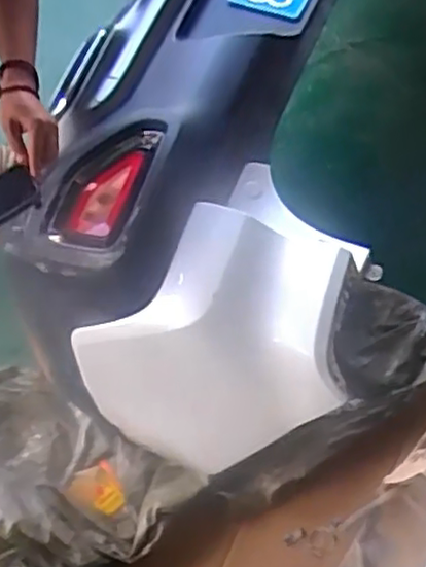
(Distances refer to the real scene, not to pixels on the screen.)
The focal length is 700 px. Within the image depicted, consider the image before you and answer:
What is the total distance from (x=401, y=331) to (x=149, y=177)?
611 millimetres

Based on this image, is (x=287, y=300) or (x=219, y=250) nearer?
(x=287, y=300)

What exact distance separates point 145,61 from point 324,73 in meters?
0.69

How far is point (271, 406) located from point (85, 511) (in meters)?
0.47

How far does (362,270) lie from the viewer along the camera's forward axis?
1.01 m

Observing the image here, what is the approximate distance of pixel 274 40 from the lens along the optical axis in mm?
1149

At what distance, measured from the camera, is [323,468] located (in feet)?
4.13

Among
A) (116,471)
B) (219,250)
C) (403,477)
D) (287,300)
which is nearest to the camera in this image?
(403,477)

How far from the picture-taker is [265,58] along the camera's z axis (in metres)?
1.11

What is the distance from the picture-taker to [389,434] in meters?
1.23

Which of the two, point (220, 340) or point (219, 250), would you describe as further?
point (219, 250)

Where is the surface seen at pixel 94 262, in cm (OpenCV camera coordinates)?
(-17.7, -2.9, 106.9)

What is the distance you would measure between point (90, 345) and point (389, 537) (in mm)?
571

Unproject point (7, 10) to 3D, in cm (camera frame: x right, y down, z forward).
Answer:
(-30.3, -40.4, 109.4)

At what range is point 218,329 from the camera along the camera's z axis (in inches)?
38.22

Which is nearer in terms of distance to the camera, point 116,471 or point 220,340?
point 220,340

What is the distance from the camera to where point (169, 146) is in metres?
1.10

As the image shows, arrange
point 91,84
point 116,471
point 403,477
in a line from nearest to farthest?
point 403,477
point 91,84
point 116,471

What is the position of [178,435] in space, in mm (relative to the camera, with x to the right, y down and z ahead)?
(-57, 257, 1167)

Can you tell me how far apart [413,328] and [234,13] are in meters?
0.68

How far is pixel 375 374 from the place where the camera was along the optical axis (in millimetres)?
1380

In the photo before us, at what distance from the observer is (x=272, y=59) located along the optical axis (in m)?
1.12

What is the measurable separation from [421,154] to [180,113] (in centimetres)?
79.8
